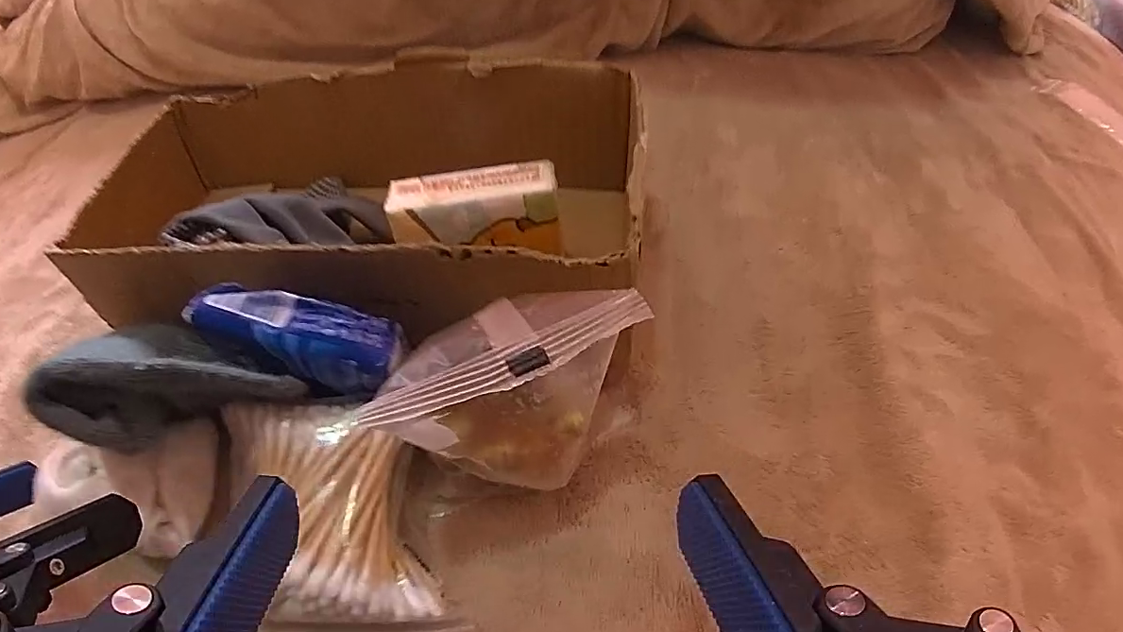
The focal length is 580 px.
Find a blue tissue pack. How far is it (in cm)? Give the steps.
Position in the image: (341, 350)
Opposite edges: (282, 365), (305, 297)
Apparent size = sqrt((305 - 282)^2 + (365 - 297)^2) = 72 px
Actual size ≈ 2.2 cm
Depth = focal length * actual size / apparent size = 580 * 2.2 / 72 = 17.7 cm
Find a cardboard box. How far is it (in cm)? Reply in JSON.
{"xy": [366, 128], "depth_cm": 27.7}
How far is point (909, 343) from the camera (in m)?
0.19
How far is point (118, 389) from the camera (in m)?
0.16
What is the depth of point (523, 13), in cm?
37.9
